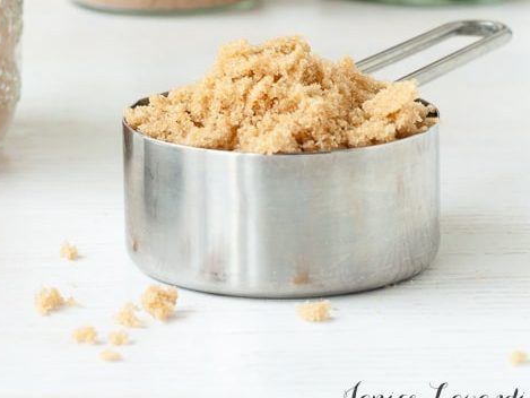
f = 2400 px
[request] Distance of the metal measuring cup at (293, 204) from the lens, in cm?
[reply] 55.1cm
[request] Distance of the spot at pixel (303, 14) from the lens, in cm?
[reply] 80.0cm
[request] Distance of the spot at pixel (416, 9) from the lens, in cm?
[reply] 79.8cm
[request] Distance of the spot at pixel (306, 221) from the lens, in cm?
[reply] 55.1cm
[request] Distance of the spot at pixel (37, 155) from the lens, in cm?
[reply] 65.1cm
